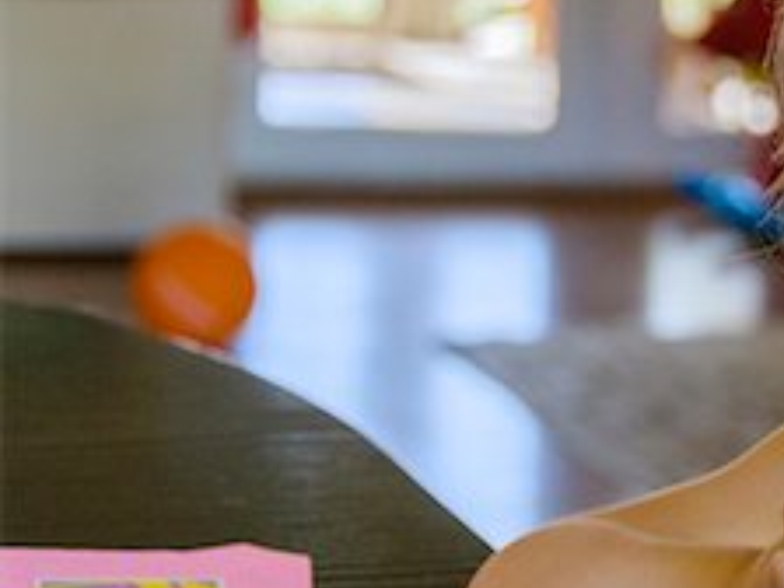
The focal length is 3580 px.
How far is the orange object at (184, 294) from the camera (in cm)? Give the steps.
Opposite edges: (194, 221), (194, 345)
Physical size: about 15.1 cm
Size in pixels = 345 - 221 = 124 px
Depth = focal length * physical size / size in pixels = 3580 * 15.1 / 124 = 436.0 cm
